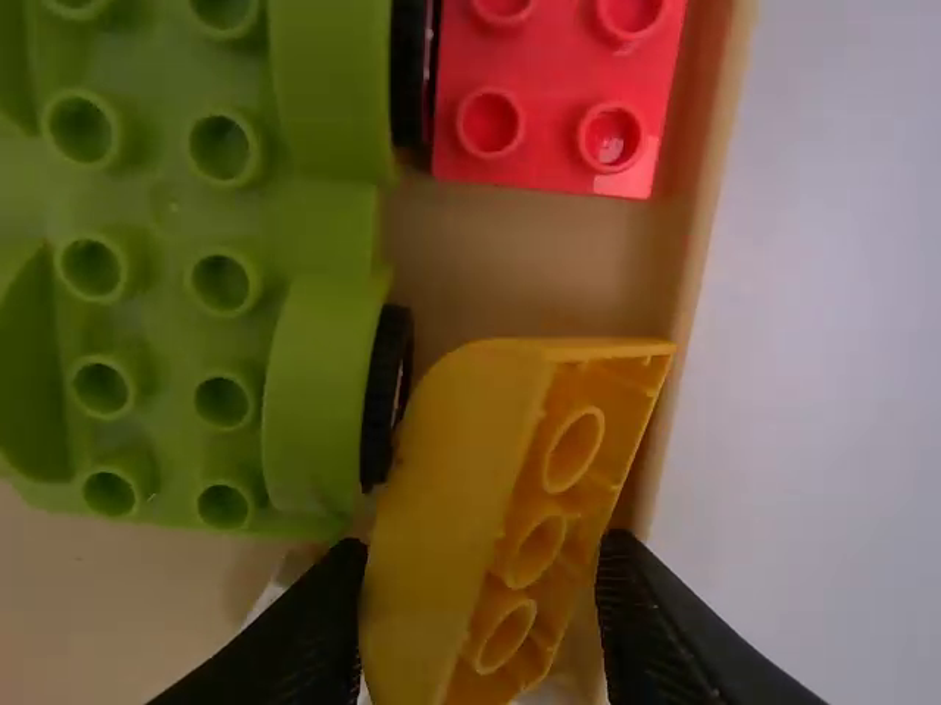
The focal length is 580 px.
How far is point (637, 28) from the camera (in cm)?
7.2
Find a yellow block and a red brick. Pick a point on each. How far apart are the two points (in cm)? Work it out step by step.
Yellow block: at (471, 501), depth: about 6.7 cm
Red brick: at (559, 88), depth: about 7.4 cm
Gap in the image plane: about 5.3 cm
Depth gap = 7.4 - 6.7 = 0.7 cm
Distance = sqrt(gap in the image plane^2 + depth gap^2) = sqrt(5.3^2 + 0.7^2) = 5.3 cm
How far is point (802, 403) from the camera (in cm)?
10.1
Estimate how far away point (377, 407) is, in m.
0.071
